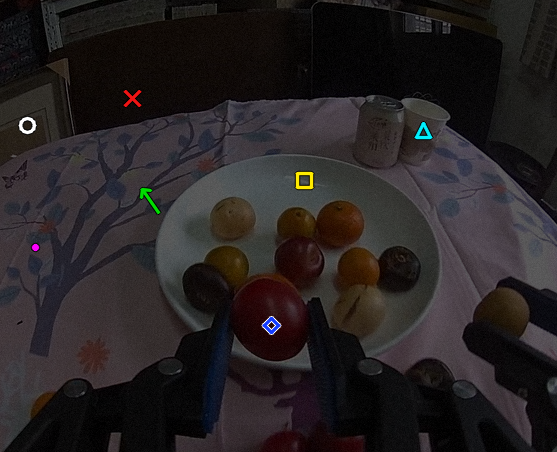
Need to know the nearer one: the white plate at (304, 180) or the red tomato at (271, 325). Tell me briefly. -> The red tomato is nearer.
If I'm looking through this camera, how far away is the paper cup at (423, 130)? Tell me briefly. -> Approximately 38.6 cm.
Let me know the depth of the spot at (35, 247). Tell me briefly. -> Looks like 29.0 cm.
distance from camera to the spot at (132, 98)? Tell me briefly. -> Maybe 95.2 cm.
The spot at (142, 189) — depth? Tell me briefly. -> Somewhere near 37.6 cm.
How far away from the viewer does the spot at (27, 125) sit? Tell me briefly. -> I'd estimate 81.3 cm.
